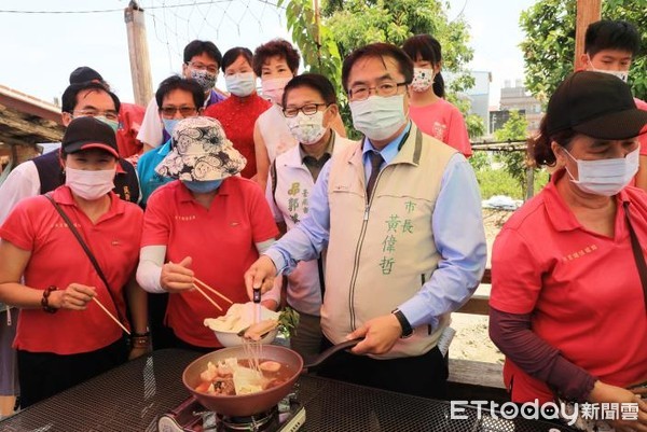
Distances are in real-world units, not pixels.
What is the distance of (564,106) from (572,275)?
2.00 ft

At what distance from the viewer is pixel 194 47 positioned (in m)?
4.00

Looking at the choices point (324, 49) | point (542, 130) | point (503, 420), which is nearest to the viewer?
point (503, 420)

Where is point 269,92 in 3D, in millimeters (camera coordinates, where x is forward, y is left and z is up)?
(3578, 406, 924)

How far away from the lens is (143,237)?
7.75 ft

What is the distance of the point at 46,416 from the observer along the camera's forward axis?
5.95ft

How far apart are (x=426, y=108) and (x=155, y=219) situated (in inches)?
95.6

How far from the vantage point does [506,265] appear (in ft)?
5.92

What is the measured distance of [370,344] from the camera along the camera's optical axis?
68.9 inches

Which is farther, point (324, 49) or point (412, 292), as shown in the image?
point (324, 49)

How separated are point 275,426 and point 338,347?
32 centimetres

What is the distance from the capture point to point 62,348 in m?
2.29

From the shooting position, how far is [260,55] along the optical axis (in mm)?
3592

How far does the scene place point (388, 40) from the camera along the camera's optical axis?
10.8 meters

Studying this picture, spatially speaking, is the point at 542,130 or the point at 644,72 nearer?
the point at 542,130

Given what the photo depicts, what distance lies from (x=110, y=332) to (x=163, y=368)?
1.41ft

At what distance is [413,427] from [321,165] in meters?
1.63

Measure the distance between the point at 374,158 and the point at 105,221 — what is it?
54.2 inches

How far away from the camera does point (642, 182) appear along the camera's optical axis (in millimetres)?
2883

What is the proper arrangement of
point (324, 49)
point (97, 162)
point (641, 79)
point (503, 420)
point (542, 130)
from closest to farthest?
1. point (503, 420)
2. point (542, 130)
3. point (97, 162)
4. point (324, 49)
5. point (641, 79)

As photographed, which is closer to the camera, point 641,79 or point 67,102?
point 67,102

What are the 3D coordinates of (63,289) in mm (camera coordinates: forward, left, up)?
(2289, 1242, -350)

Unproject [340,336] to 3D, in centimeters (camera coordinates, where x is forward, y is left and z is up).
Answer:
(216, -8, -54)
